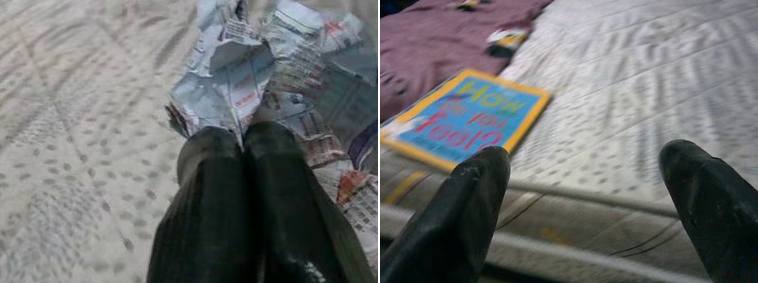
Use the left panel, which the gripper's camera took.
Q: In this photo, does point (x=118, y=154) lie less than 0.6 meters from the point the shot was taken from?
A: Yes
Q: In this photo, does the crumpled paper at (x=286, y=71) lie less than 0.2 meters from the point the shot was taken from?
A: Yes
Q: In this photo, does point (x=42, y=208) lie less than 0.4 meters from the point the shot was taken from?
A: Yes
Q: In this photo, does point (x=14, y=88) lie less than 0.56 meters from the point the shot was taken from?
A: Yes
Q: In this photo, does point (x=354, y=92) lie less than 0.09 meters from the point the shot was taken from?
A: No
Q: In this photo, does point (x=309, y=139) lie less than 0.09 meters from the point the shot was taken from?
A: No
